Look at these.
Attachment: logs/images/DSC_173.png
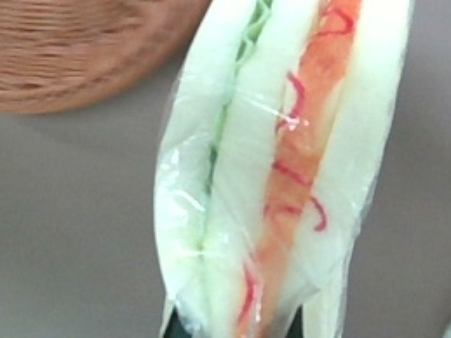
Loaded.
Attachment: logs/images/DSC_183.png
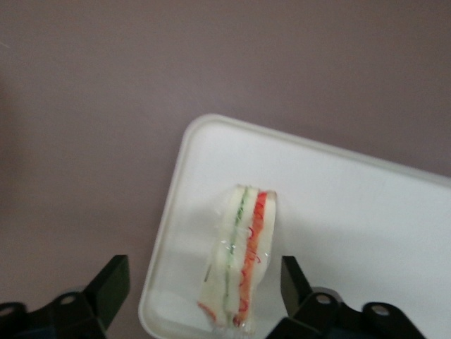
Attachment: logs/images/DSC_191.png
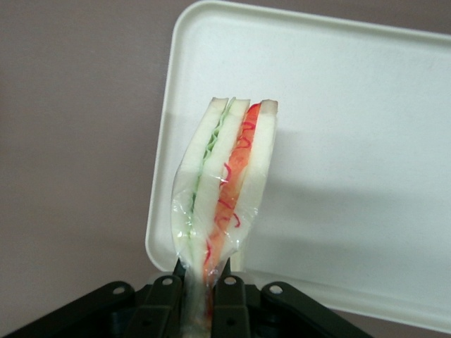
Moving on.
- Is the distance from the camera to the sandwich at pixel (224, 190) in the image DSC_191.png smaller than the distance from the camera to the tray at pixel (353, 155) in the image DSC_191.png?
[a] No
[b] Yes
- [b]
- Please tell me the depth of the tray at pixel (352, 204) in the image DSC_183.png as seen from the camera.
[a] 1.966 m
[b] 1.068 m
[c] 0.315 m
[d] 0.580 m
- [c]
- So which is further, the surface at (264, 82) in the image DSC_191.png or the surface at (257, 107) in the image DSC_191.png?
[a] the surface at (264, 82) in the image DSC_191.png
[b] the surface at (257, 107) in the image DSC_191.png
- [a]
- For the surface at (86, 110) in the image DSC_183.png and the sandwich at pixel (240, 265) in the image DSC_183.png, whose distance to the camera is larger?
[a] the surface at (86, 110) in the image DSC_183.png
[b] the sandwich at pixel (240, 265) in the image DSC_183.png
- [a]
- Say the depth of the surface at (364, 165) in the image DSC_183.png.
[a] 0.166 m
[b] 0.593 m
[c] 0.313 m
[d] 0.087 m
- [c]
